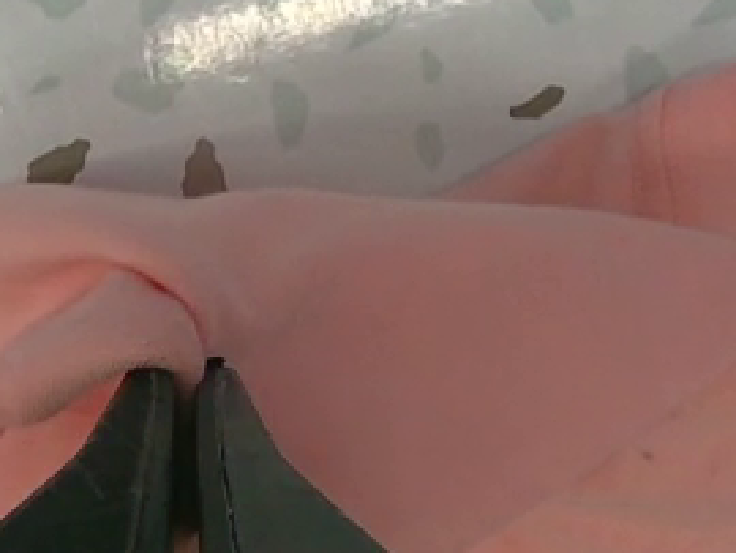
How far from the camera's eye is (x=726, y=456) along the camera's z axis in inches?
10.66

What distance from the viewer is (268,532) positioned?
0.088 metres

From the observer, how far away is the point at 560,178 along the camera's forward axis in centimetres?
27.5

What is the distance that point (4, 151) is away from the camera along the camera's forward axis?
279 mm

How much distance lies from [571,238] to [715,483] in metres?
0.082

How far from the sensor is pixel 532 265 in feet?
0.746

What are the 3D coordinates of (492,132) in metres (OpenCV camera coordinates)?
(0.031, -0.037, 0.281)

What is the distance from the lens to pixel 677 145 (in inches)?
10.65

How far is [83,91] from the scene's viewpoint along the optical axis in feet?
0.908

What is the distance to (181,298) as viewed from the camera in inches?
6.60

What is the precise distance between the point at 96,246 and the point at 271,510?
9.3 centimetres

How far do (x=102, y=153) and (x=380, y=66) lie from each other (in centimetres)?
7.6

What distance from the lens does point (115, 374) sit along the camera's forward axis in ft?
0.482

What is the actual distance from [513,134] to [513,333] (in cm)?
7.5

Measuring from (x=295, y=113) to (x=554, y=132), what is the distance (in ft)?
0.215

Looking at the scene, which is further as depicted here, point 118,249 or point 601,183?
point 601,183

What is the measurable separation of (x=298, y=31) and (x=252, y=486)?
7.67 inches

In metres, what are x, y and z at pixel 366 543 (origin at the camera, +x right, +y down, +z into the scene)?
(0.000, 0.020, 0.082)

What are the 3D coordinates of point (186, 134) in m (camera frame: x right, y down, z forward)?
(-0.048, -0.037, 0.279)
